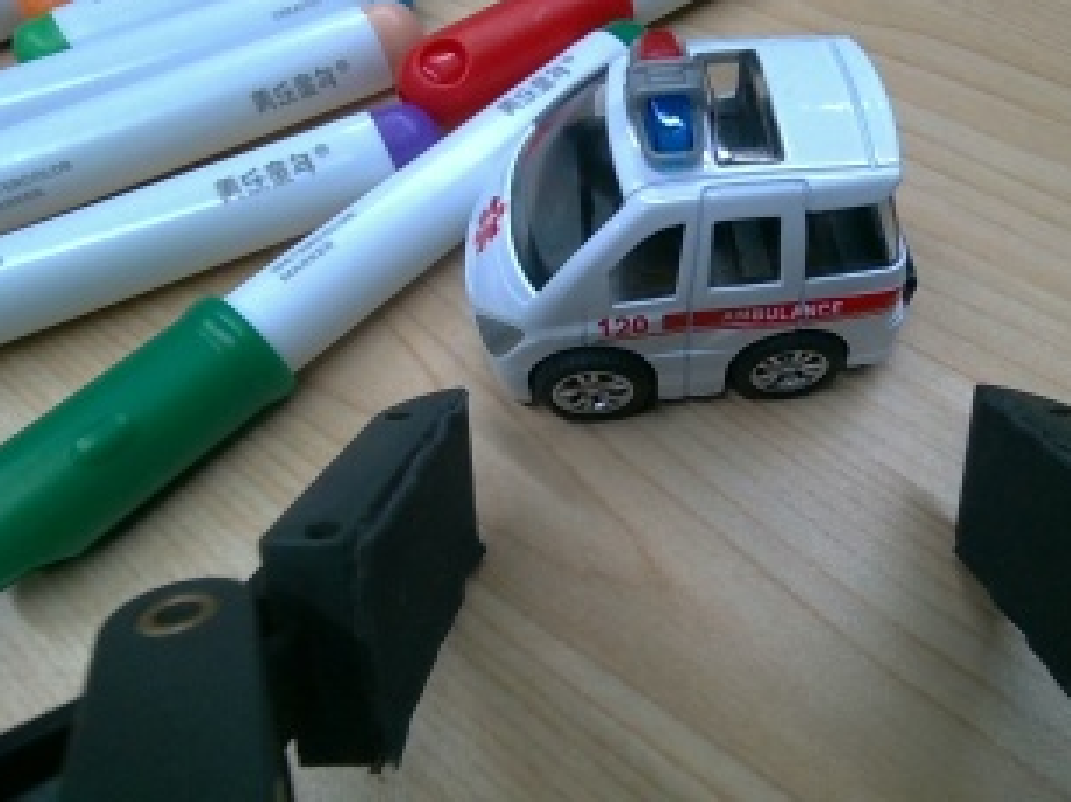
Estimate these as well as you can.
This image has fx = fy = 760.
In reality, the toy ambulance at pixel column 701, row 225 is 5.8 cm wide.
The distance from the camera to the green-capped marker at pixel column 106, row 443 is 9.8 cm.
